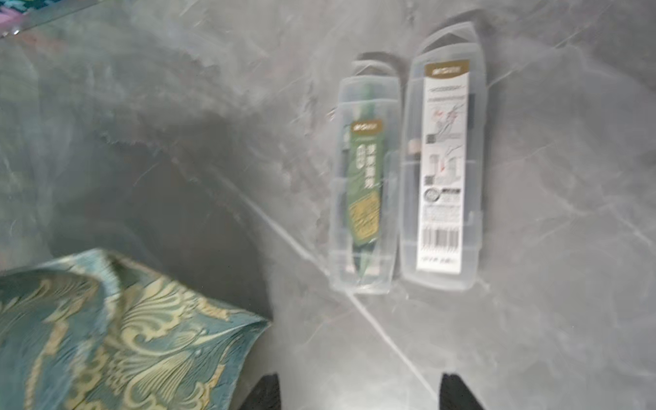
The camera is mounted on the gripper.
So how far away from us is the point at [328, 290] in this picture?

0.234 m.

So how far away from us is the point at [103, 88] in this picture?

0.377 m.

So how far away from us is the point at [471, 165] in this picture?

0.182 m.

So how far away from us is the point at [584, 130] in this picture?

0.167 m.

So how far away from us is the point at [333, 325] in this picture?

0.231 m.

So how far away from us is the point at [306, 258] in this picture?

0.244 m.

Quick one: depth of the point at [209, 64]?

0.302 m.

